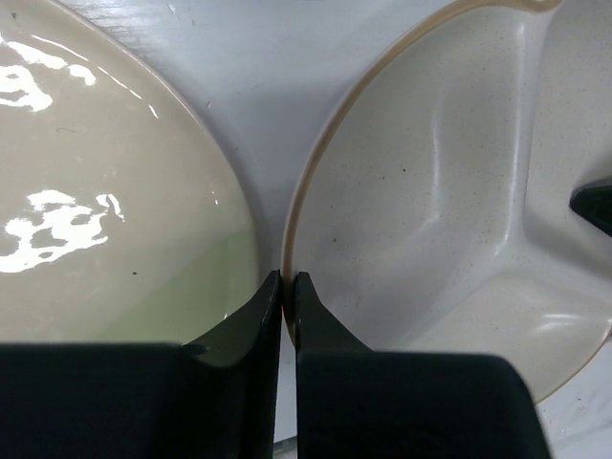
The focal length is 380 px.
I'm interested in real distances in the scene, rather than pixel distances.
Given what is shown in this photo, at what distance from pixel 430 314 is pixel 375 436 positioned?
0.179 m

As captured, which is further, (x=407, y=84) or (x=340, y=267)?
(x=340, y=267)

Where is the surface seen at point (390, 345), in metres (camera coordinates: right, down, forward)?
(0.045, 0.060, 0.196)

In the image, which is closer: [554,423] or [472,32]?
[472,32]

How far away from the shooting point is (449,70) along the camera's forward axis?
0.510 ft

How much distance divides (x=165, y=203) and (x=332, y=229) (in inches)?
2.76

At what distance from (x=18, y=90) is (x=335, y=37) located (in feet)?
0.363

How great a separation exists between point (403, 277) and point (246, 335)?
0.387 ft

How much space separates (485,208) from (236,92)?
0.129 m

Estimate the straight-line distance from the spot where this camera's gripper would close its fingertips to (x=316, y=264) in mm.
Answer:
24

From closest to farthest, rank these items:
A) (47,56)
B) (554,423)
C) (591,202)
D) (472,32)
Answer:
(47,56)
(472,32)
(591,202)
(554,423)

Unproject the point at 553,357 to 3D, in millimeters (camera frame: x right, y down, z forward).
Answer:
(153, 77, 227)

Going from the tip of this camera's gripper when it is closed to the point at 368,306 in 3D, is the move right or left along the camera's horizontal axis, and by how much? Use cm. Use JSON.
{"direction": "right", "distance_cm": 3.7}

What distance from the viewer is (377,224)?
17.1 centimetres

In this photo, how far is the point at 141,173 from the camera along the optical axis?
139 mm

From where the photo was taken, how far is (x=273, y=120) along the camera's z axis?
0.483 ft

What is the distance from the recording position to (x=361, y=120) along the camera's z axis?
0.500 feet

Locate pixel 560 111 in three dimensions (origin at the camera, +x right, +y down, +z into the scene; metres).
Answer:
(0.123, -0.058, 0.178)

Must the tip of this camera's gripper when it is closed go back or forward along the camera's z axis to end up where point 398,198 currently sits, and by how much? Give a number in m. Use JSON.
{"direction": "forward", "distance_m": 0.019}

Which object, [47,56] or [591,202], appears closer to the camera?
[47,56]

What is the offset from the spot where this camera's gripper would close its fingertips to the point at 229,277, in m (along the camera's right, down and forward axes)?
(-0.026, 0.002, 0.013)

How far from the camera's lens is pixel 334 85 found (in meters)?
0.149

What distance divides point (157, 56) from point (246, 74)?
3.1 centimetres

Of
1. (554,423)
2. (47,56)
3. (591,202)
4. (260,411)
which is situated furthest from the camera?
(554,423)

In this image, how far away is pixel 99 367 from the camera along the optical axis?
0.032 meters

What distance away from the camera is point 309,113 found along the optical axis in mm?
150

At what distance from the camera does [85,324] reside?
0.501ft
